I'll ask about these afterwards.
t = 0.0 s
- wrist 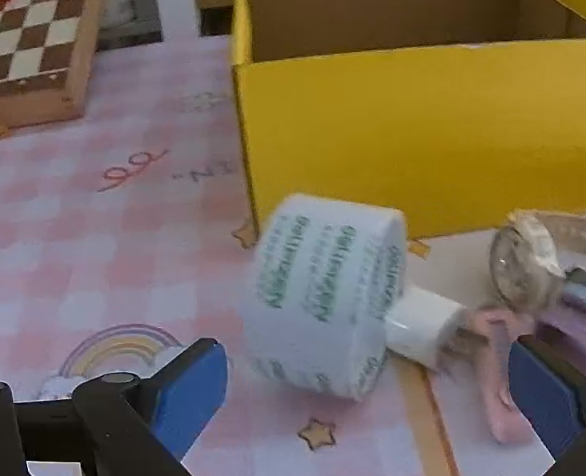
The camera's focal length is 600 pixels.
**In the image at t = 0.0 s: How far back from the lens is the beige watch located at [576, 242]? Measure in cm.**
31.0 cm

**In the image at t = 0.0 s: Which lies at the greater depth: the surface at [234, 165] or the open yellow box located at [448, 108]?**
the surface at [234, 165]

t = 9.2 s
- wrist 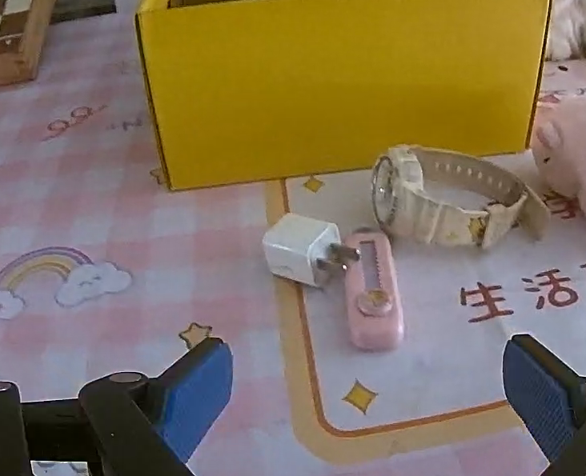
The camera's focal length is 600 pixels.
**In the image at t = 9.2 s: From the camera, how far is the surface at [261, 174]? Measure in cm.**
36.5 cm

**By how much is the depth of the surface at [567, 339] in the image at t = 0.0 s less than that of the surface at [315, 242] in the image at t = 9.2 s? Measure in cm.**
7.8 cm

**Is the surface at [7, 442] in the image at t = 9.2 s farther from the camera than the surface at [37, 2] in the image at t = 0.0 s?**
nope

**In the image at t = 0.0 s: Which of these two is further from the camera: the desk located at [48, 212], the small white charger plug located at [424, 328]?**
the desk

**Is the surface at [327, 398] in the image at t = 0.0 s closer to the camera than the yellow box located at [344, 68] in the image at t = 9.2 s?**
yep

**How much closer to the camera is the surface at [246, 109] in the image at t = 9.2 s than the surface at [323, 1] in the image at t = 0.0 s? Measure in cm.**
10.6 cm

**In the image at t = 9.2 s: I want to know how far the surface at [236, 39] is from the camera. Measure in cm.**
30.4 cm

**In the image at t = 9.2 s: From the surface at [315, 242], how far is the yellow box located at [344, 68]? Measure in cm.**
10.3 cm

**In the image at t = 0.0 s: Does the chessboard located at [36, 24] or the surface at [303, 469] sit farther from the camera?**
the chessboard located at [36, 24]

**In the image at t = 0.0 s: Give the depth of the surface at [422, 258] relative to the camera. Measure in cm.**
32.4 cm

